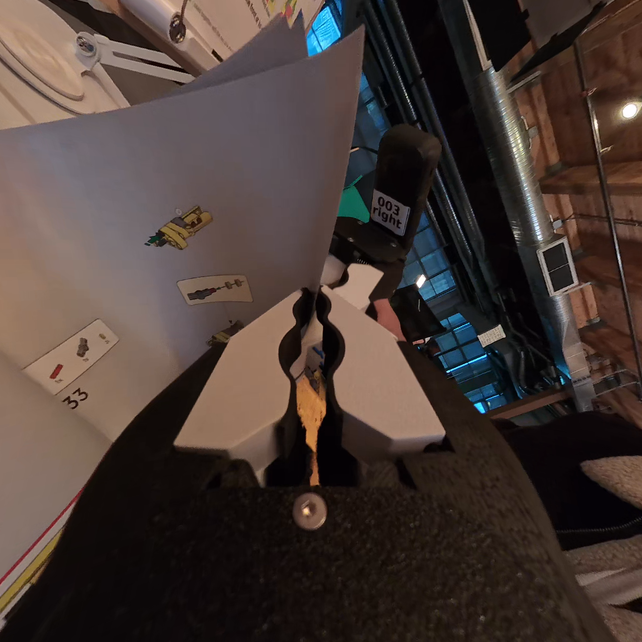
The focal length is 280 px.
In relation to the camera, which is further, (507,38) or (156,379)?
(507,38)

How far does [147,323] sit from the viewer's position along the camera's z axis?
0.17 m

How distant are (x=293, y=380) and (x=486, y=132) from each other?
13.720 feet

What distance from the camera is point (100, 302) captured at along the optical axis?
0.512ft

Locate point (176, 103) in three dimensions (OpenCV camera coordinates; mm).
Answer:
(-63, -95, 120)

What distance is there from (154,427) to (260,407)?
25mm

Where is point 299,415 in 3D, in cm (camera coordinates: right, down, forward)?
(-1.7, 7.3, 21.9)

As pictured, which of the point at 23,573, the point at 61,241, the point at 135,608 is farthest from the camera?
the point at 61,241

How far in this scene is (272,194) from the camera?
0.13 m

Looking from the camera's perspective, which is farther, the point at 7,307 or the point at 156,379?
the point at 156,379

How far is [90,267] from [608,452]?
539mm

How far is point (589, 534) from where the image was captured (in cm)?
29.9

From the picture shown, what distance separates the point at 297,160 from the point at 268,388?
0.301 ft

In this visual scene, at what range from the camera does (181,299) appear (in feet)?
0.58

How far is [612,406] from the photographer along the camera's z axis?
4.31 metres

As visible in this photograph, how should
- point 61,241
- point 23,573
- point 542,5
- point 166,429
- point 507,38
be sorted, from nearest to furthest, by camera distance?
point 166,429 < point 23,573 < point 61,241 < point 542,5 < point 507,38

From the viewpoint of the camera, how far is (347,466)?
22.6 centimetres

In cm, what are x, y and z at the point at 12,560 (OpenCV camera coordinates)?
(-9.7, 7.5, 8.8)

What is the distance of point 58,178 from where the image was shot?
0.15 meters

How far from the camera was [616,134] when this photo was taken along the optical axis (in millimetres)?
2794

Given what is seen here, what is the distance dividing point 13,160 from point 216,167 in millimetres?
112

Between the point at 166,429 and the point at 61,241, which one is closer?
the point at 166,429

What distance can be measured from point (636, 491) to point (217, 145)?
465 mm
